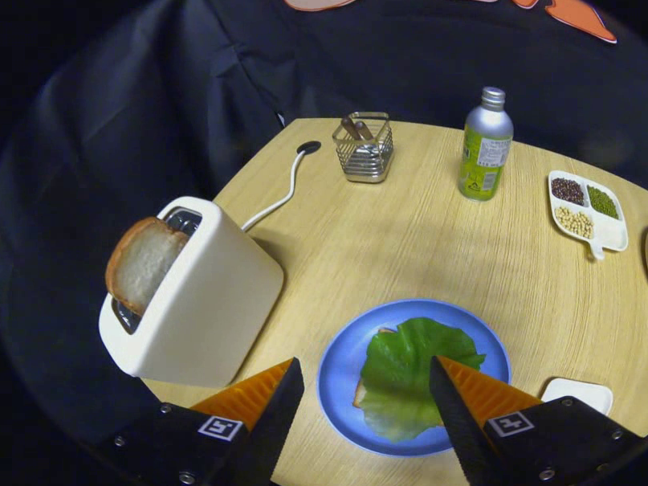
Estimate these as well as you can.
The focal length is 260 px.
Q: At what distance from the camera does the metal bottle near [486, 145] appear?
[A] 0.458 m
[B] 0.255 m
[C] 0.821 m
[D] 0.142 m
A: B
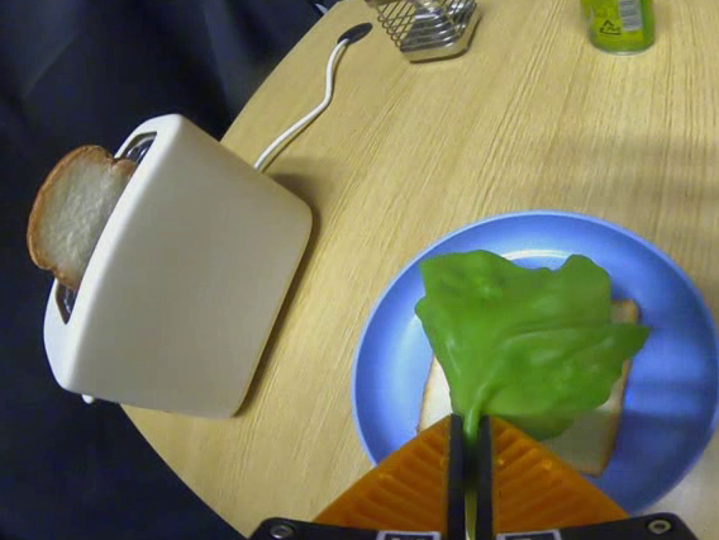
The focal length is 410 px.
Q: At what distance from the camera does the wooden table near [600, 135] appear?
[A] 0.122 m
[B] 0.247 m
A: B
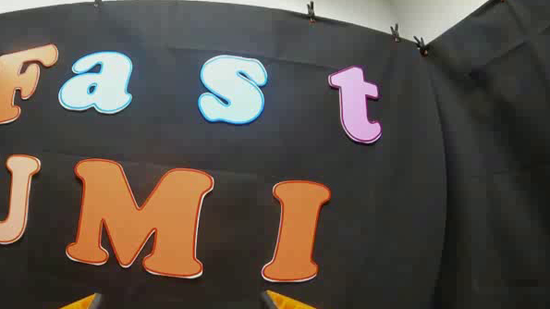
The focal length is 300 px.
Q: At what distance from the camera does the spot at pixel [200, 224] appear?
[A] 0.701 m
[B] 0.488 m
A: A
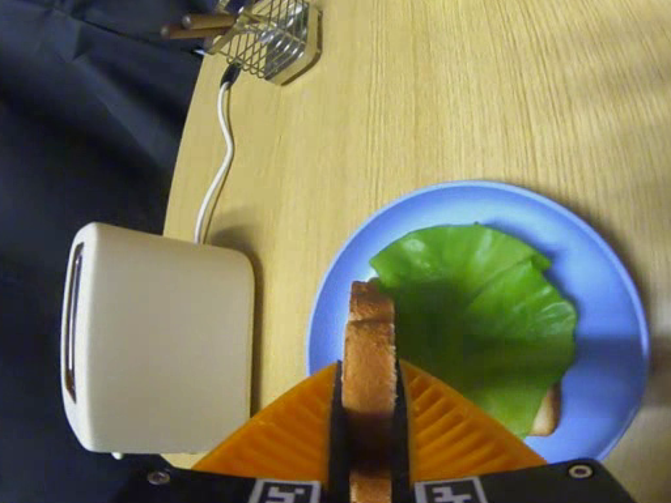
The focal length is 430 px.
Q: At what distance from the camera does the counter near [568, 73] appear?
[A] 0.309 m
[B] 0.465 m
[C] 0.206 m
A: C
